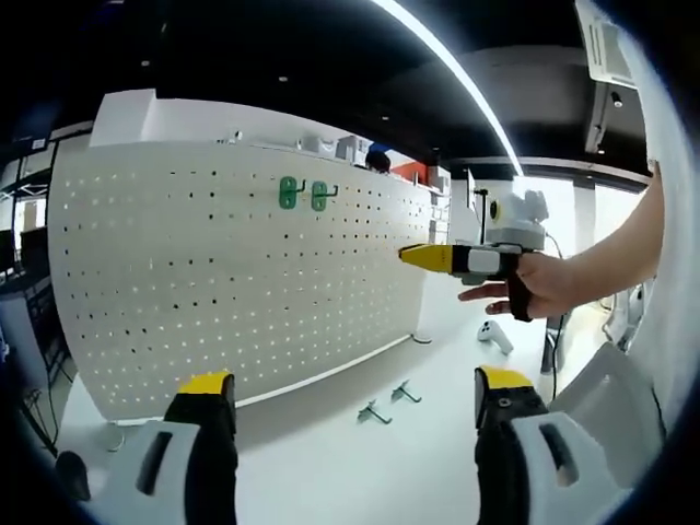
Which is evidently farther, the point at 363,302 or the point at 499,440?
the point at 363,302

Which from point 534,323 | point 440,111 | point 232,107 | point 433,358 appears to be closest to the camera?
point 433,358

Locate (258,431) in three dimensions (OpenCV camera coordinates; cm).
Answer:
(-13.3, 23.1, 24.5)

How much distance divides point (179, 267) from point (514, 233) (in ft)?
1.25

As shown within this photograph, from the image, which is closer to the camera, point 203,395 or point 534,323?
point 203,395

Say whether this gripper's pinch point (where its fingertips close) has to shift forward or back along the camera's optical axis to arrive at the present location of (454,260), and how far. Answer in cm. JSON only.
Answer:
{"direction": "forward", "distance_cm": 7.7}

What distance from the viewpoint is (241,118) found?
213.0 cm

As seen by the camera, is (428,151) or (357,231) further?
(428,151)

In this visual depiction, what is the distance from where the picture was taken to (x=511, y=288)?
240mm

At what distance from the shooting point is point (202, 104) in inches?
69.64

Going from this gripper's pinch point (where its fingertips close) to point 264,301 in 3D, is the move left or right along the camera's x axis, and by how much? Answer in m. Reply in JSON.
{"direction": "left", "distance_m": 0.119}

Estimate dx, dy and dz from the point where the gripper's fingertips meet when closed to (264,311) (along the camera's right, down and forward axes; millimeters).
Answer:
(-120, 10, 174)

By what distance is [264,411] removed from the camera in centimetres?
28.6

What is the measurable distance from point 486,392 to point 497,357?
504mm

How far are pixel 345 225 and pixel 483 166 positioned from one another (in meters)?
5.57

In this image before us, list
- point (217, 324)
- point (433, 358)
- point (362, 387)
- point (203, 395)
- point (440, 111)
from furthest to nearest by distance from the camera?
1. point (440, 111)
2. point (433, 358)
3. point (362, 387)
4. point (217, 324)
5. point (203, 395)

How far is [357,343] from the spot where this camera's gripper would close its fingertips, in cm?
33.5

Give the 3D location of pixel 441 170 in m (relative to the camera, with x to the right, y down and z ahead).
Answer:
(1.875, -2.061, 4.359)

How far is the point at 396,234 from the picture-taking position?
46.1 cm

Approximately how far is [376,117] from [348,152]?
3.052 ft

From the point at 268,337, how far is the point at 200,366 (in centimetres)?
11.2

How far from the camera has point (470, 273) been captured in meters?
0.23

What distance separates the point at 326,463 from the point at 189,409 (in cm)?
24.4

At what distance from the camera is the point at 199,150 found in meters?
0.20

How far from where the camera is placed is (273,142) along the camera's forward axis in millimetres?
2486

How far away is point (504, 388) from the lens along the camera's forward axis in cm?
7.4

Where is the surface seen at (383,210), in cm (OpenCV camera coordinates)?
(5.7, -10.6, 42.3)
